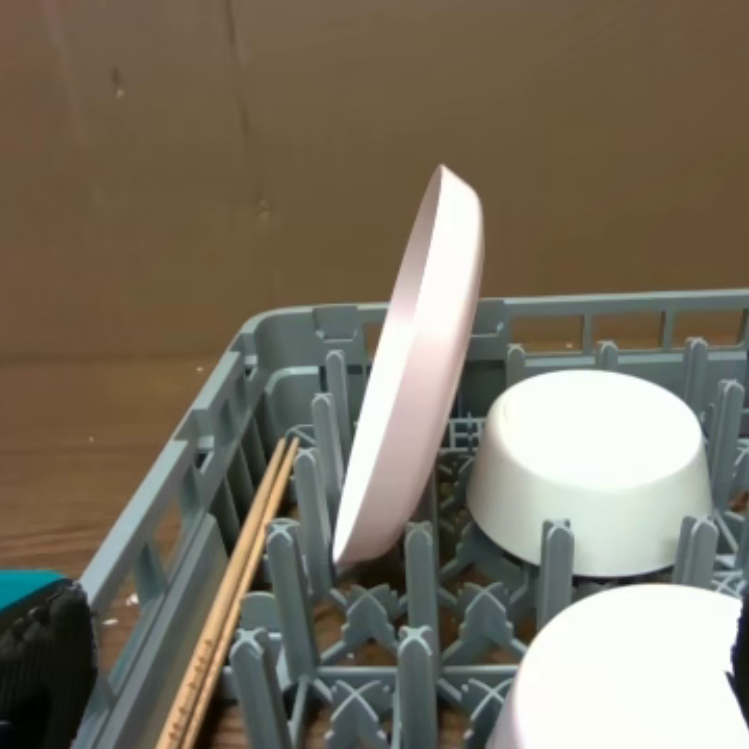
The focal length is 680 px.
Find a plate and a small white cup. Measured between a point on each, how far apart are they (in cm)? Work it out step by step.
Plate: pixel (433, 298), depth ≈ 22.9 cm
Small white cup: pixel (591, 454), depth ≈ 28.9 cm
Offset across the image ≈ 9.2 cm
Depth offset = 28.9 − 22.9 = 6.0 cm
Straight-line distance = √(offset across the image² + depth offset²) = √(9.2² + 6.0²) = 11.0 cm
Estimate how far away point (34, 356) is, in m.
0.650
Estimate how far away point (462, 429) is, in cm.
46.0
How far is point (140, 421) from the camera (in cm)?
53.3
